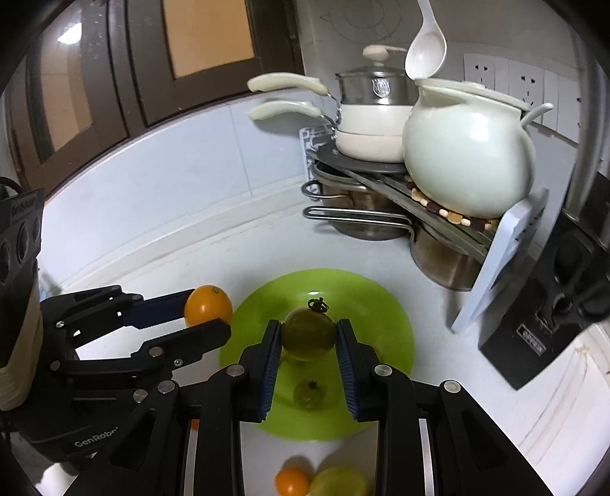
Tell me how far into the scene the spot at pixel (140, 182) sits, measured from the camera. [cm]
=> 35.0 cm
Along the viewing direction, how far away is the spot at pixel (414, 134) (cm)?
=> 18.7 cm
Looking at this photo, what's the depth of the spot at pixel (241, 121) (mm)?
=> 371 mm
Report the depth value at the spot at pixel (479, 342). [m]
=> 0.224 m
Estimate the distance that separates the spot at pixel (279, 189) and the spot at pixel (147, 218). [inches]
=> 11.4 in
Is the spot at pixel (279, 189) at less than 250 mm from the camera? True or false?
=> false
